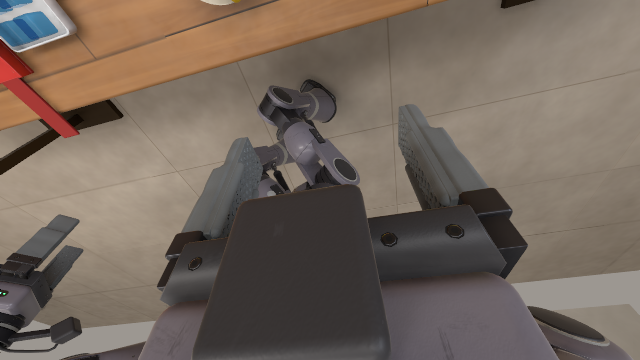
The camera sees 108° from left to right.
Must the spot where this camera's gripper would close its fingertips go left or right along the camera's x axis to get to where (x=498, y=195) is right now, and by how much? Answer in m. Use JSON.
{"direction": "right", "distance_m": 0.057}

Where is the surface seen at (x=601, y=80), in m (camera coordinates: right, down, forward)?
(1.410, -0.498, 1.185)

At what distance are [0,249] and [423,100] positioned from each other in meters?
3.774

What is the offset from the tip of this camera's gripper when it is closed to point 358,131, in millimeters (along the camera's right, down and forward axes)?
(221, -255, 1218)

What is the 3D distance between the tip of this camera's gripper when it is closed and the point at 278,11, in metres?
0.383

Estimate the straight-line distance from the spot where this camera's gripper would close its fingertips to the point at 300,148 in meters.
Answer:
0.613

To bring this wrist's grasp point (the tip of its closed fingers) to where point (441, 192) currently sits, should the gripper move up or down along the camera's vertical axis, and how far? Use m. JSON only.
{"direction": "down", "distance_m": 0.031}

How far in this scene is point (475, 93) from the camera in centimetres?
122.7

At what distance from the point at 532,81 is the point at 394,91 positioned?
0.684m

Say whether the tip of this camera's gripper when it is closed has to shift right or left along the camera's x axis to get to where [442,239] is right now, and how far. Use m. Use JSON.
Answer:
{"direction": "right", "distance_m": 0.030}

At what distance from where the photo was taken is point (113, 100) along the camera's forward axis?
1244mm

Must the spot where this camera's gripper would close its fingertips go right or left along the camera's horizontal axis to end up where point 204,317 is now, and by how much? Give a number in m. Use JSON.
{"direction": "left", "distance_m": 0.023}

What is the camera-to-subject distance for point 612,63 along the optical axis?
1.132 meters

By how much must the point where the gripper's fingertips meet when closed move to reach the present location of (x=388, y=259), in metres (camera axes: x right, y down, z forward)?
(0.016, 0.047, -0.093)

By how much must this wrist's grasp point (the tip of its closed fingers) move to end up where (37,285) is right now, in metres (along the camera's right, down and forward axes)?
(-0.406, 0.177, 0.182)

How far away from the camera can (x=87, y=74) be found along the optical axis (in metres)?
0.486

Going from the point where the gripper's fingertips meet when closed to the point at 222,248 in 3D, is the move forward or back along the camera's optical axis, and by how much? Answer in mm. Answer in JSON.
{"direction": "back", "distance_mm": 78}

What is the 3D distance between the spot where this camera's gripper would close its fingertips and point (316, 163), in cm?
70.4

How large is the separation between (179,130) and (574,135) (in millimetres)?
2313

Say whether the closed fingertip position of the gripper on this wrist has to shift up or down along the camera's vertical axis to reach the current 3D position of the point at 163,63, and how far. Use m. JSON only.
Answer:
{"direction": "up", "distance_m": 0.206}
